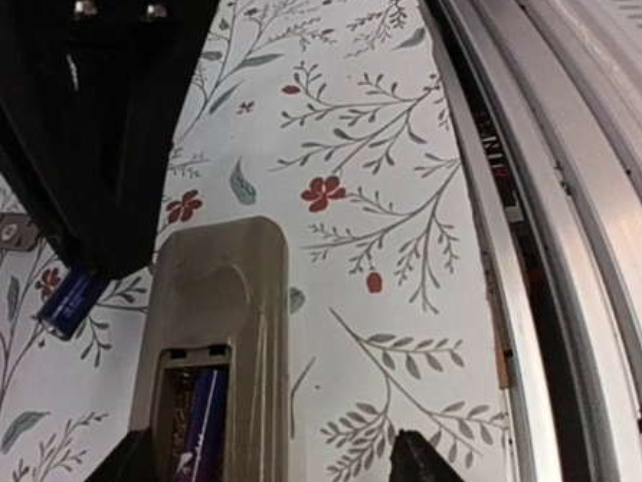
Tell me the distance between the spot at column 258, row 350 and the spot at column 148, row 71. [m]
0.083

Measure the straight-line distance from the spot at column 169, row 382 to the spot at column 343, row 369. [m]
0.054

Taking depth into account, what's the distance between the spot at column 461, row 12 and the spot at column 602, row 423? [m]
0.237

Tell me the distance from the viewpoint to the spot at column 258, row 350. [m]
0.140

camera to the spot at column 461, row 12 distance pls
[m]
0.266

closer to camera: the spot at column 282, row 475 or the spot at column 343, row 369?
spot at column 282, row 475

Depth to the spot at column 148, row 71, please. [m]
0.110

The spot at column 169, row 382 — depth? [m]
0.139

